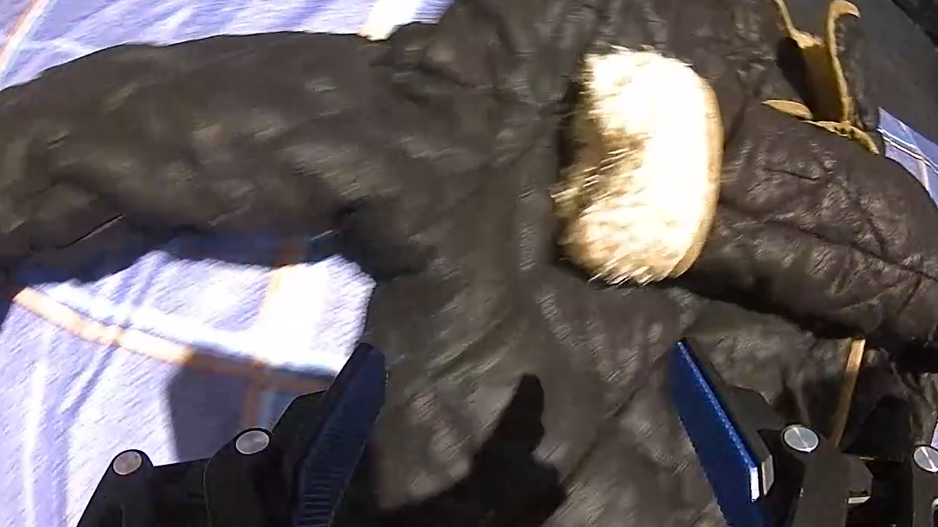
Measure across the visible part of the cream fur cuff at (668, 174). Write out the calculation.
Physical size ≈ 6.7 cm
Edge pixels: (574, 153), (721, 186)
Apparent size = sqrt((721 - 574)^2 + (186 - 153)^2) = 151 px
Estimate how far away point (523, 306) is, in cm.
18.2
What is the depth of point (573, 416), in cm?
17.7
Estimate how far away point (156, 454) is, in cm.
14.8
